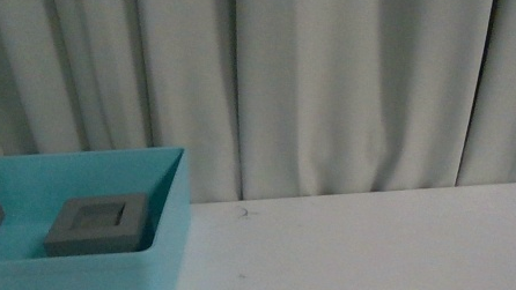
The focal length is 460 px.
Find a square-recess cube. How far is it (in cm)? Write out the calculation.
Position in the image: (105, 223)
Opposite edges: (51, 228), (144, 221)
Span in pixels = sqrt((144 - 51)^2 + (228 - 221)^2) = 93 px
True span ≈ 9.3 cm
Depth = focal length * true span / span in pixels = 460 * 9.3 / 93 = 46.0 cm
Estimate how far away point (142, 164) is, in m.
0.601
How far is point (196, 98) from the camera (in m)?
0.588
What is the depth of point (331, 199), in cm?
67.2
